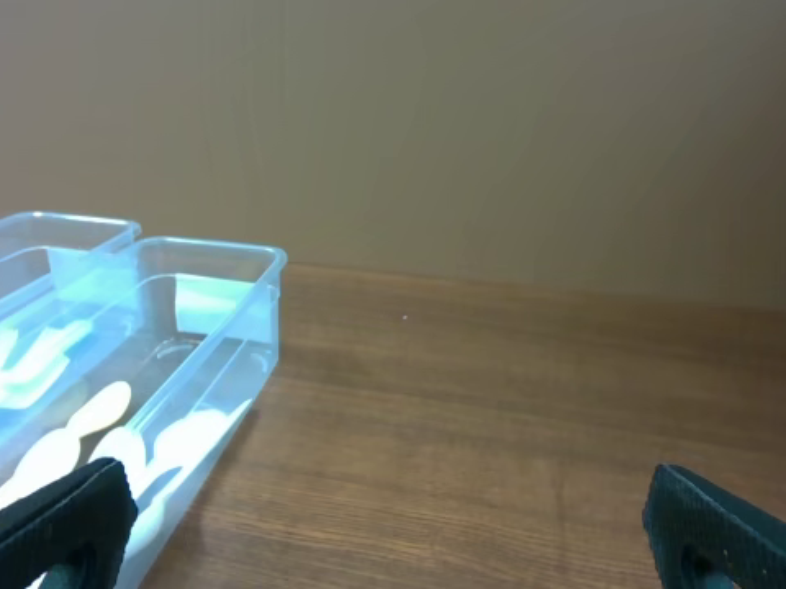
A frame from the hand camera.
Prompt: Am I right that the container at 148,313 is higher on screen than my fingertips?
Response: Yes.

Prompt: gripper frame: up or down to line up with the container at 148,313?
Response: Down.

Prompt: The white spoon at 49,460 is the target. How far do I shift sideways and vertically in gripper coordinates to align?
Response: 22 cm left, then 16 cm down.

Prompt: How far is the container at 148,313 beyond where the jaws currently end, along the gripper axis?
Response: 35 cm.

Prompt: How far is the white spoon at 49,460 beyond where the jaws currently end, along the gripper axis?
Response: 19 cm.

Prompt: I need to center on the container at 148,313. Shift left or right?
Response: Left.

